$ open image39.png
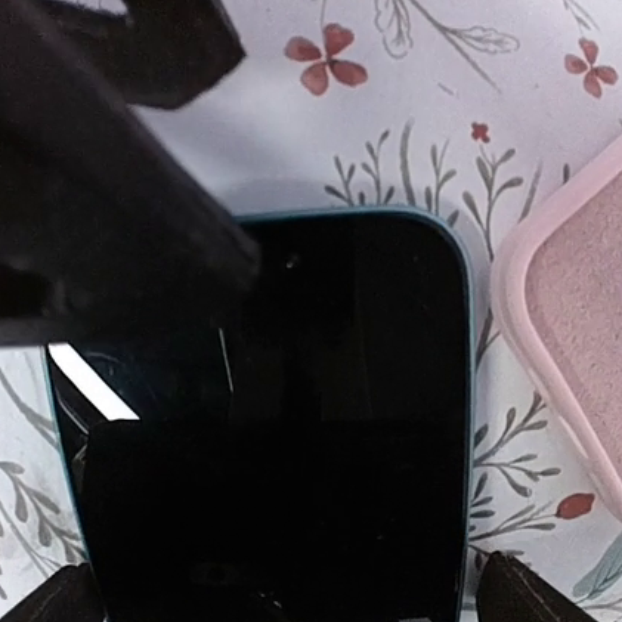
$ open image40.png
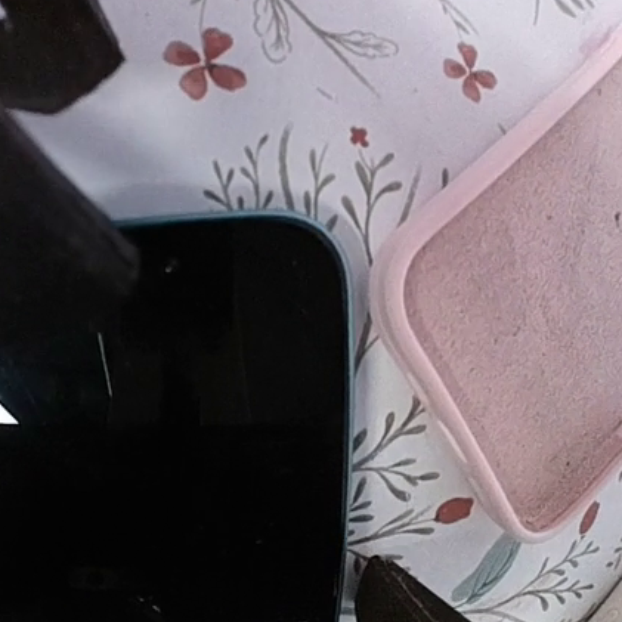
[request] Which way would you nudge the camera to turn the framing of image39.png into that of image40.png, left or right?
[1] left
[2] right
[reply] [2] right
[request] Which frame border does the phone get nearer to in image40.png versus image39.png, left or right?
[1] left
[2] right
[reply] [1] left
